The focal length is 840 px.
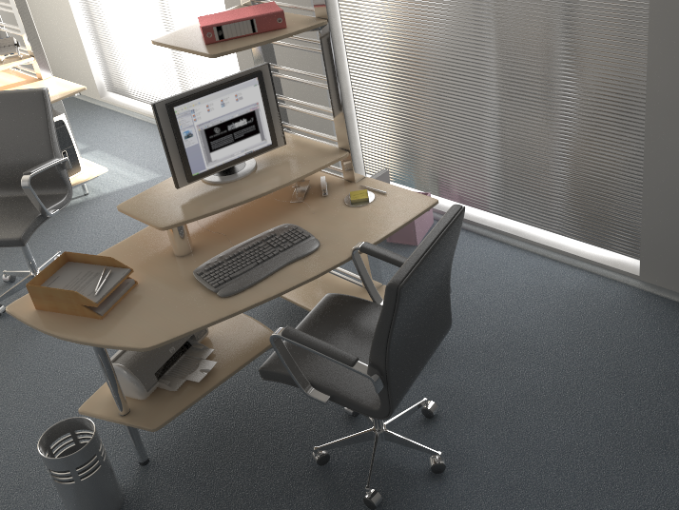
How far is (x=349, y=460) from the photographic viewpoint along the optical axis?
336 cm

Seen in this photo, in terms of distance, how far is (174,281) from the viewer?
3277 mm

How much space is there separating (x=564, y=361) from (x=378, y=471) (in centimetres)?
96

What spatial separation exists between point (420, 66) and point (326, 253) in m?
1.55

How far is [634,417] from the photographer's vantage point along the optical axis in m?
3.28

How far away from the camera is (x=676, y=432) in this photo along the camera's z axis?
10.4ft

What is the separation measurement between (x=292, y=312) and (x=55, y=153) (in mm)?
1512

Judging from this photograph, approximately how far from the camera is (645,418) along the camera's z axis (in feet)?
10.7

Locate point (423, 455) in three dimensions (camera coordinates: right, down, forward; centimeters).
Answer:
(33, 78, 331)

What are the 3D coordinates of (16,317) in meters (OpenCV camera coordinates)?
(-1.20, 0.23, 3.25)

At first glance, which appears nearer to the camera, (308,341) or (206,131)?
(308,341)

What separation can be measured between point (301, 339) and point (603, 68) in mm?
1861

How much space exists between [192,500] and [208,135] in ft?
4.70

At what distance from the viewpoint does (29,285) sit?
320 cm

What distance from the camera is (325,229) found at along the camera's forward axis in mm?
3418

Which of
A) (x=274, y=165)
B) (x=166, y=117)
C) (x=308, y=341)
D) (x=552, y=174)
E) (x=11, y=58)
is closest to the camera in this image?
(x=308, y=341)

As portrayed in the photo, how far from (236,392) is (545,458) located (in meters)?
1.39

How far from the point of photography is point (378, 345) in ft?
8.74

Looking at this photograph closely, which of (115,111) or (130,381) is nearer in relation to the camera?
(130,381)

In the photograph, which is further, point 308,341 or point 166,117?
point 166,117

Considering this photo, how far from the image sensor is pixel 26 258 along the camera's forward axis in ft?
15.2

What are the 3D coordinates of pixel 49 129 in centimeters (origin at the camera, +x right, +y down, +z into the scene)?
(-149, -65, 445)

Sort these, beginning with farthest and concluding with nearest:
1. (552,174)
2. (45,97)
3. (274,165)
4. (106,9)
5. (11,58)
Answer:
(106,9), (11,58), (45,97), (552,174), (274,165)
